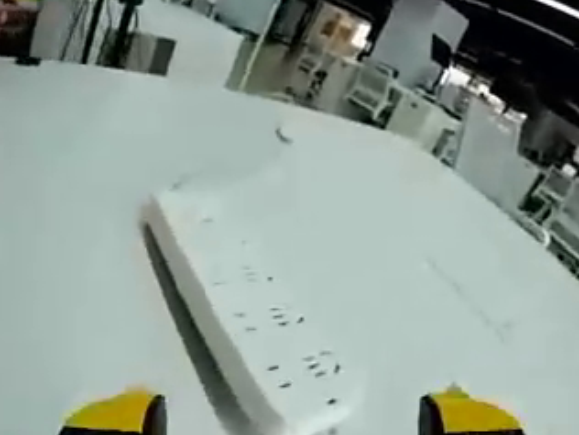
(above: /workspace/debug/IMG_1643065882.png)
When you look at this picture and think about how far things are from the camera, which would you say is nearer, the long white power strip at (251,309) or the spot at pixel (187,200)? long white power strip at (251,309)
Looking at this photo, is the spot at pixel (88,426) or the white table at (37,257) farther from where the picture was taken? white table at (37,257)
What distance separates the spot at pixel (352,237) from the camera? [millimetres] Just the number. 461
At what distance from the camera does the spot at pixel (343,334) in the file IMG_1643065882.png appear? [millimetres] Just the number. 304
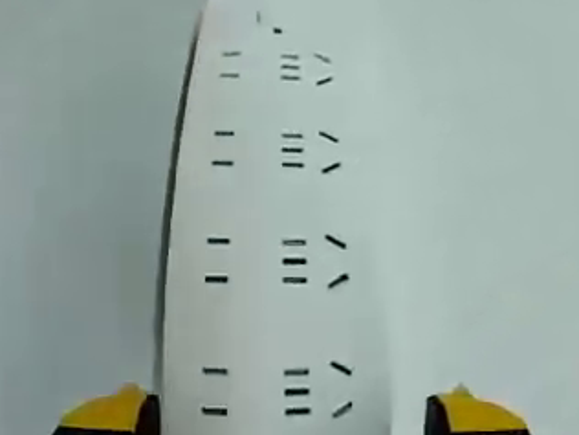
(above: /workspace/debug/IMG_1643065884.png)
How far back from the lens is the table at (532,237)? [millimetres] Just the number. 181
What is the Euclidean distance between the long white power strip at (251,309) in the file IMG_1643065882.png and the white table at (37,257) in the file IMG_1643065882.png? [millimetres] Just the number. 159
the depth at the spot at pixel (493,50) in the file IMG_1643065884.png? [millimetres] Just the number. 227
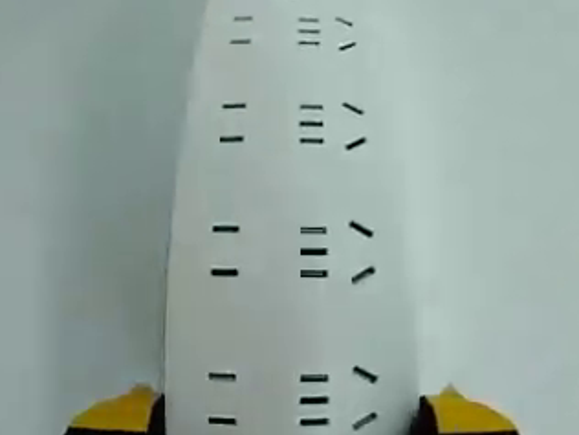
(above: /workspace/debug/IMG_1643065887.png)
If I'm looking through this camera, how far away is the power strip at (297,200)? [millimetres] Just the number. 112
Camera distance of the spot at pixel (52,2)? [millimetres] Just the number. 198
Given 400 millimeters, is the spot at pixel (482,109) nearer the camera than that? Yes
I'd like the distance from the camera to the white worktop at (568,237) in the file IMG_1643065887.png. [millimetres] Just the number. 145
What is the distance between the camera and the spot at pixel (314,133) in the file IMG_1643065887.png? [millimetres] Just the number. 120
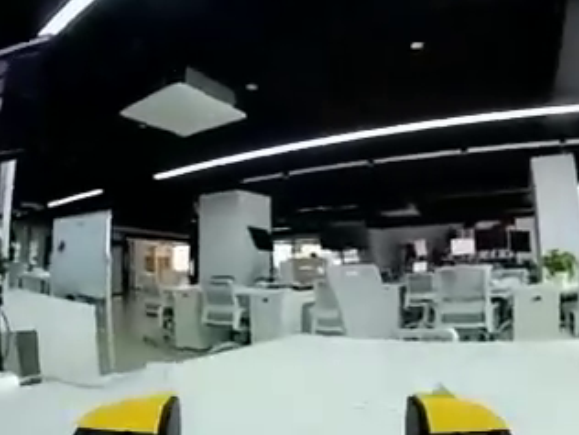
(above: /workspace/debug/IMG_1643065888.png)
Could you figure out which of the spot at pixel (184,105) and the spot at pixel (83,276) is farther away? spot at pixel (184,105)
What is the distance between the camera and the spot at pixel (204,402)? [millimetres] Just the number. 574
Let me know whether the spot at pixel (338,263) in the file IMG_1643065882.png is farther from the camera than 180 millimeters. Yes
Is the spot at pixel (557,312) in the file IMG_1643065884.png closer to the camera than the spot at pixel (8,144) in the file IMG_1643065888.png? Yes
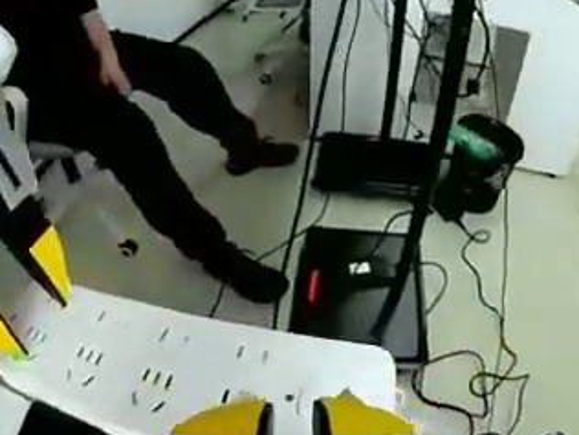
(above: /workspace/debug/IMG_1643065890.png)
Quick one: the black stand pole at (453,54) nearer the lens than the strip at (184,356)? No
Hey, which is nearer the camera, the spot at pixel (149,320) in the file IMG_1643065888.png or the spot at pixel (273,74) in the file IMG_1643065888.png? spot at pixel (273,74) in the file IMG_1643065888.png
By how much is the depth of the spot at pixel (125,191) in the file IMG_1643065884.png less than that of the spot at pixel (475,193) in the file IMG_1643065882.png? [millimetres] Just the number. 852
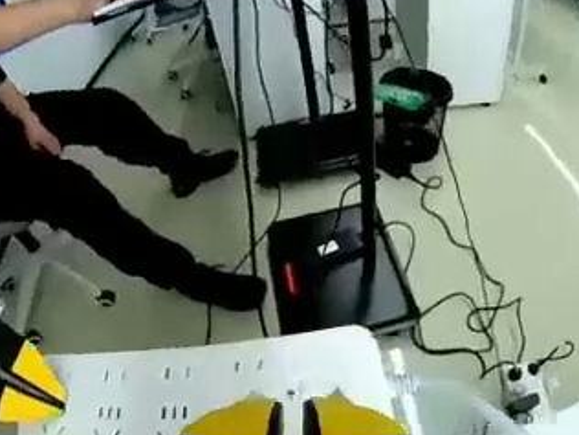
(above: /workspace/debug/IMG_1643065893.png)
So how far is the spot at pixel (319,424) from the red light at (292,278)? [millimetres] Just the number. 973
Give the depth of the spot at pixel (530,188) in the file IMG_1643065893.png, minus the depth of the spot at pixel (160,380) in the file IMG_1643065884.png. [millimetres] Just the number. 1066
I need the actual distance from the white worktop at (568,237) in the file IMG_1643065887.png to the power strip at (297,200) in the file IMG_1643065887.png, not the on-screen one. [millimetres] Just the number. 132
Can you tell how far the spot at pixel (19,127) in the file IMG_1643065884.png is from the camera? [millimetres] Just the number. 166
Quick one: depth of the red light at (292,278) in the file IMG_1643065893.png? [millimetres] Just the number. 1059
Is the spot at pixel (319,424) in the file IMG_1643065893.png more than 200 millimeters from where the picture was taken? No
